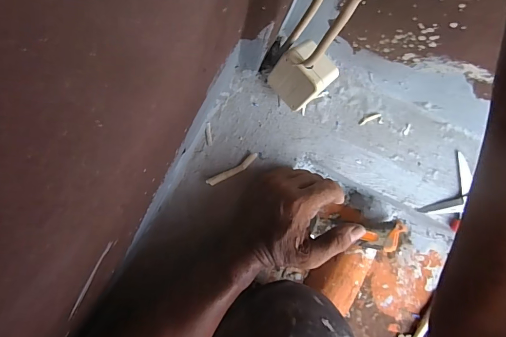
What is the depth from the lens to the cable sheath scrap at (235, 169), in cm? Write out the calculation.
Opposite edges: (208, 184), (258, 155)
True span parallel to the image plane ≈ 7.6 cm
Apparent span = sqrt((258 - 208)^2 + (184 - 155)^2) = 58 px
Focal length ≈ 340 px
Depth = focal length * true span / apparent span = 340 * 7.6 / 58 = 44.6 cm
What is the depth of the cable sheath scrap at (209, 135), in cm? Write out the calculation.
Opposite edges: (207, 122), (210, 145)
True span parallel to the image plane ≈ 3.1 cm
Apparent span = sqrt((210 - 207)^2 + (145 - 122)^2) = 23 px
Depth = focal length * true span / apparent span = 340 * 3.1 / 23 = 45.8 cm
